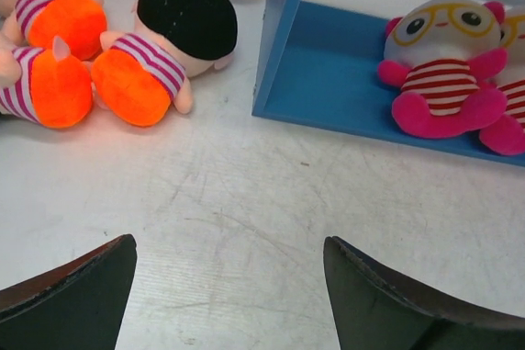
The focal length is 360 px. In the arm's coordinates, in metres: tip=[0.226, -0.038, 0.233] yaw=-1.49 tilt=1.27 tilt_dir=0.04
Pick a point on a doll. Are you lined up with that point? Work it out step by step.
Doll: at (513, 135)
Spot straight below the gripper: (205, 302)
Offset right in the image ~ 0.340 m
Offset up in the image ~ 0.189 m
Image right, in the arm's axes = (cos(yaw), sin(yaw)) = (cos(-1.49), sin(-1.49)) = (0.081, -0.997)
Image up, in the arm's axes = (-sin(yaw), cos(yaw)) = (0.997, 0.081)
Move = offset right * image right + offset up * image up = 0.340 * (0.081, -0.997) + 0.189 * (0.997, 0.081) = (0.216, -0.324) m
Goal = tip + move = (0.226, -0.038) + (0.216, -0.324) = (0.442, -0.362) m
Distance to move = sqrt(0.216**2 + (-0.324)**2) = 0.389 m
Lined up (within 0.02 m)? 0.389 >= 0.02, so no
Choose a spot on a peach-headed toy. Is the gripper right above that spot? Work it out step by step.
Peach-headed toy: at (41, 86)
Spot straight below the gripper: (205, 302)
Offset right in the image ~ -0.164 m
Offset up in the image ~ 0.179 m
Image right, in the arm's axes = (cos(yaw), sin(yaw)) = (cos(-1.49), sin(-1.49)) = (0.081, -0.997)
Image up, in the arm's axes = (-sin(yaw), cos(yaw)) = (0.997, 0.081)
Move = offset right * image right + offset up * image up = -0.164 * (0.081, -0.997) + 0.179 * (0.997, 0.081) = (0.165, 0.178) m
Goal = tip + move = (0.226, -0.038) + (0.165, 0.178) = (0.391, 0.140) m
Distance to move = sqrt(0.165**2 + 0.178**2) = 0.243 m
Lined up (within 0.02 m)? 0.243 >= 0.02, so no
